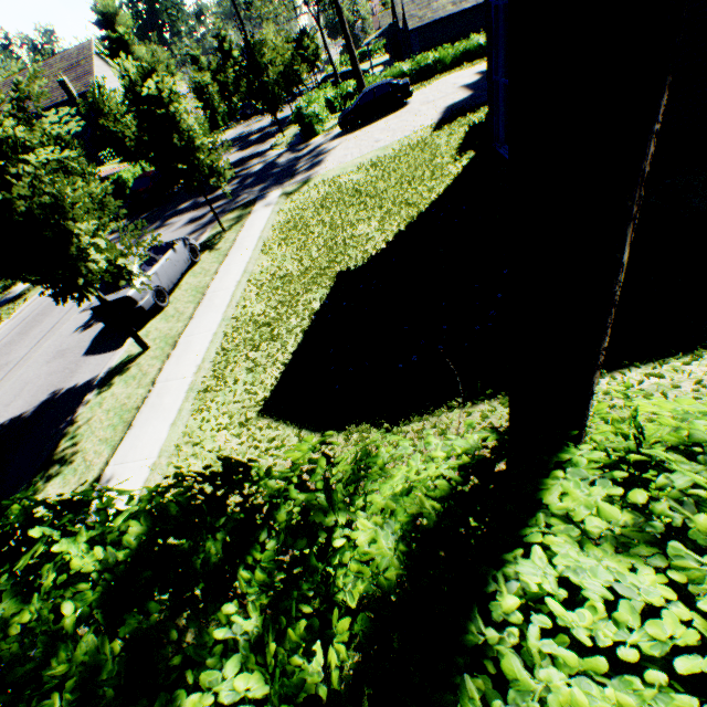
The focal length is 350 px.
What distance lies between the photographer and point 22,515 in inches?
119

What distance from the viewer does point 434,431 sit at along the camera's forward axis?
201 inches

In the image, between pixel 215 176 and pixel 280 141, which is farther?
pixel 280 141

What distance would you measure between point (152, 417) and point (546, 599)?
8.40 m

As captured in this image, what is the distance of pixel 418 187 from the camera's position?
12102 mm

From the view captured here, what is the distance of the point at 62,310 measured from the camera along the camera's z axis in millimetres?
14875

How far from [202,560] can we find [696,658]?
91.4 inches

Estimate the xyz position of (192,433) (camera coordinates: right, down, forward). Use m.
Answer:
(-3.32, 1.66, 7.31)

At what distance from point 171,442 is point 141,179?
2588 cm

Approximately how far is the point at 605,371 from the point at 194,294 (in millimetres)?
11639

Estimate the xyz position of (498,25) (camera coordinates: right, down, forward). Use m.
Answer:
(3.81, -8.60, 9.28)

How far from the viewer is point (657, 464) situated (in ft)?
6.34

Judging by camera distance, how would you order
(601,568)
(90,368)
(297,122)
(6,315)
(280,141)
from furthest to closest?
(280,141), (297,122), (6,315), (90,368), (601,568)

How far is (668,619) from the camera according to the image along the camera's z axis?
143 cm

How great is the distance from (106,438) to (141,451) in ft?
4.32

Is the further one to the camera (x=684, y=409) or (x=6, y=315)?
(x=6, y=315)

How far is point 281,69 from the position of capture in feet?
85.0

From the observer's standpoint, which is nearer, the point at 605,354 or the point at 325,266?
the point at 605,354

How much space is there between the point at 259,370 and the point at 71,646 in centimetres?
618

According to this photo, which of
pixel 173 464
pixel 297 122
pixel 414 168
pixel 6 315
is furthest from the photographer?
pixel 297 122

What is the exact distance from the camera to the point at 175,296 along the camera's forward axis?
12383mm

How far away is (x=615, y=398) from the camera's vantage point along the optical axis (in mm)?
4582

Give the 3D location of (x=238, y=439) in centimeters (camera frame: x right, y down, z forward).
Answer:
(-224, 166, 686)
